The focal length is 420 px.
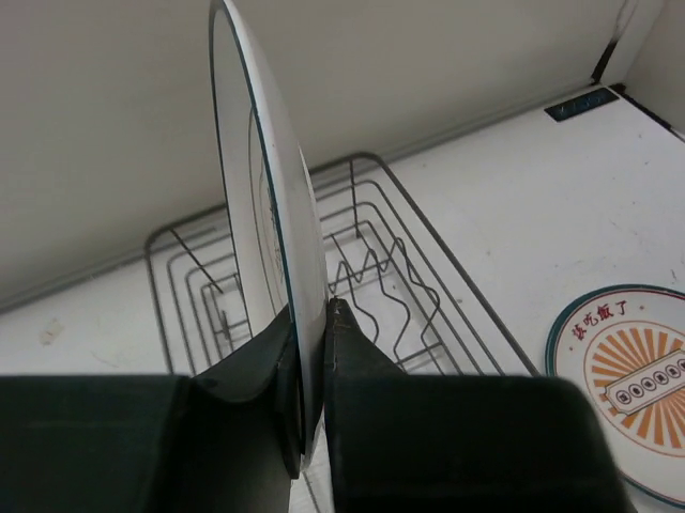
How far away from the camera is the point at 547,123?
594 millimetres

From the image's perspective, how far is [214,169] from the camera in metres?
0.497

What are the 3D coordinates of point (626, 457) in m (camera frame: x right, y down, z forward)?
(0.248, 0.167, 0.352)

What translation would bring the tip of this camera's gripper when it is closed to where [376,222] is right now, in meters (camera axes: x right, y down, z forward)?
(0.058, -0.064, 0.377)

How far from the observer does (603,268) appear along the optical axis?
0.464 meters

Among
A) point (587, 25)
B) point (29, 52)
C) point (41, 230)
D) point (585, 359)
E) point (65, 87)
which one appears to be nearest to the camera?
point (29, 52)

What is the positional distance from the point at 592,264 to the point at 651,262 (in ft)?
0.208

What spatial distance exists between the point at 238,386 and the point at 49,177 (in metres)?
0.455

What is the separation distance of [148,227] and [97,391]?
536 mm

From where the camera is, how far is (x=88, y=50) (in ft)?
1.151

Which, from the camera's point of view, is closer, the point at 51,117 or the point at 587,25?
the point at 51,117

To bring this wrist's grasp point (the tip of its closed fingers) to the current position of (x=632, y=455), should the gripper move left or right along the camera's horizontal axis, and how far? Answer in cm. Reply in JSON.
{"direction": "right", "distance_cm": 25.8}

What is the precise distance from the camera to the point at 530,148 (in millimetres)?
571

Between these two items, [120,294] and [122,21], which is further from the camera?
[120,294]

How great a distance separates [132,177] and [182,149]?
6.5cm

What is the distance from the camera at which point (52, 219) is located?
459 mm

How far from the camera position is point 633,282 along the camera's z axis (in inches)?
17.77

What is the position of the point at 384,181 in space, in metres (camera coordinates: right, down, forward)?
(0.068, -0.107, 0.565)

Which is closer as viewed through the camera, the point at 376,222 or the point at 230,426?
the point at 230,426

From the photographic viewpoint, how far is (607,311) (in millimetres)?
418

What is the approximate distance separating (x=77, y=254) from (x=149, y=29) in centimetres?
29.0

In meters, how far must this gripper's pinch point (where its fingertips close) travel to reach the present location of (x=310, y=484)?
0.297

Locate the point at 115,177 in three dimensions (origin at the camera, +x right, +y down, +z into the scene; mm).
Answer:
(-238, -90, 452)

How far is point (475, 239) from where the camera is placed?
50.0 cm

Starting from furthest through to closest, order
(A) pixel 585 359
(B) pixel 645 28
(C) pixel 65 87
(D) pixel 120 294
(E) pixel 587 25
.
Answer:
(B) pixel 645 28 → (E) pixel 587 25 → (D) pixel 120 294 → (A) pixel 585 359 → (C) pixel 65 87

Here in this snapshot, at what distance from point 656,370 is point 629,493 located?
11.5 cm

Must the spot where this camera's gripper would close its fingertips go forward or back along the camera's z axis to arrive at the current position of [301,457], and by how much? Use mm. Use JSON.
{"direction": "back", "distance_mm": 46}
